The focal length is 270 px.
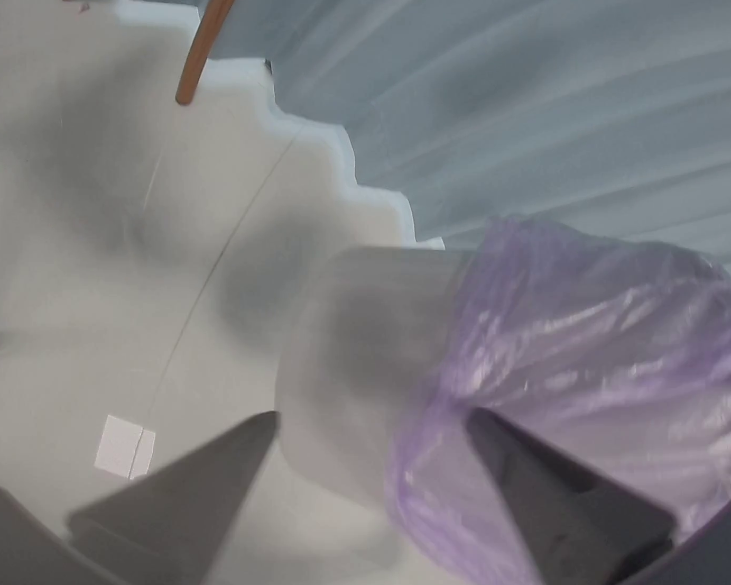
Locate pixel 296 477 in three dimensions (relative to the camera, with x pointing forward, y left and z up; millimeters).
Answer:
(378, 108, -292)

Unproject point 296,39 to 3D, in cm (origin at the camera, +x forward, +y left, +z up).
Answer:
(34.2, 11.8, 42.2)

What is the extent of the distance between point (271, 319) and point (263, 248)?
0.361 feet

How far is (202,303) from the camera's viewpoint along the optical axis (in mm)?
329

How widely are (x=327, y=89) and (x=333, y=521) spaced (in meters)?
0.736

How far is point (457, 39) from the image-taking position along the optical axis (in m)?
0.306

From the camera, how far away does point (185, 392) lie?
29.7 cm

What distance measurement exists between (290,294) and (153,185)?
0.255 meters

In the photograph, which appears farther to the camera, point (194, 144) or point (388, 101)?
point (388, 101)

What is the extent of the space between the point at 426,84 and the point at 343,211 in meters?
0.284

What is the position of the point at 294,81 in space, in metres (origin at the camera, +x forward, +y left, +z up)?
(0.363, 0.116, 0.339)

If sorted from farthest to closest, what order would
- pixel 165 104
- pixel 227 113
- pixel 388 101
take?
pixel 388 101 > pixel 227 113 > pixel 165 104

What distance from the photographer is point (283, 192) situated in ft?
1.443

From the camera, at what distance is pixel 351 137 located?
0.518m

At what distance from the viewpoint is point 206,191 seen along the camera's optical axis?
345 mm

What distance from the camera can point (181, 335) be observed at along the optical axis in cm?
30.4

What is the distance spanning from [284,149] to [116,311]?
375mm

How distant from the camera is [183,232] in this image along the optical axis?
31.8cm

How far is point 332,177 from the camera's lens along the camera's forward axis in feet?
1.726

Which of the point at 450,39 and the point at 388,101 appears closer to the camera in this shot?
the point at 450,39

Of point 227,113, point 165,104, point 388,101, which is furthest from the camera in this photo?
point 388,101

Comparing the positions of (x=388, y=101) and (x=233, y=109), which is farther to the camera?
(x=388, y=101)

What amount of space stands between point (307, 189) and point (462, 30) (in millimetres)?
370
